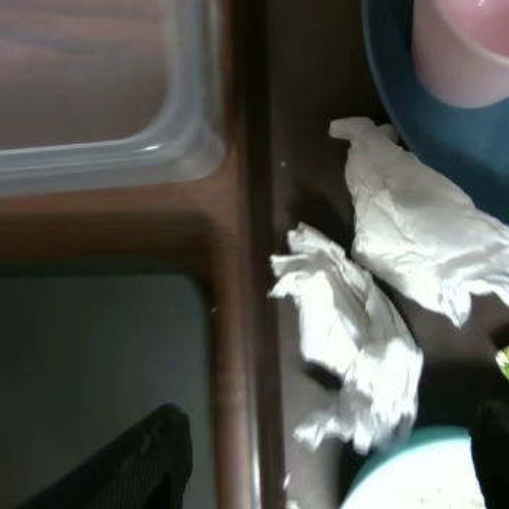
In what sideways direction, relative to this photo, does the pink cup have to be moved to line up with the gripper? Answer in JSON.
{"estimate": "left"}
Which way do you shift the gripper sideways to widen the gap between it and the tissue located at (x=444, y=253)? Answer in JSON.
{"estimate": "left"}
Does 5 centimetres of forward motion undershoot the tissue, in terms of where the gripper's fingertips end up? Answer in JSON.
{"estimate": true}
